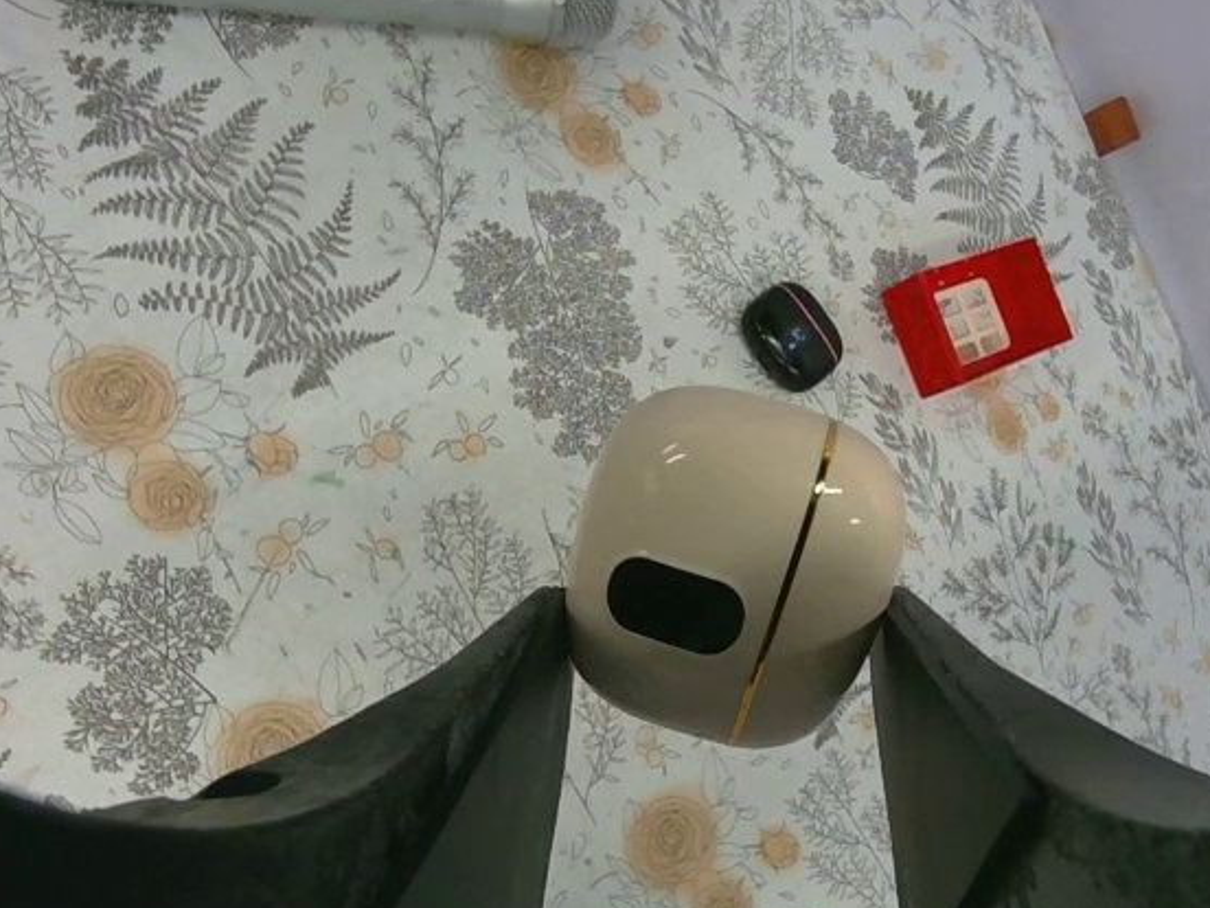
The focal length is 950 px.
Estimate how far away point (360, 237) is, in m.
0.40
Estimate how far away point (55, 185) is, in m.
0.36
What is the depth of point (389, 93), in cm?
42.0
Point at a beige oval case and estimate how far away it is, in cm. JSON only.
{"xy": [739, 534], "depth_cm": 12.2}
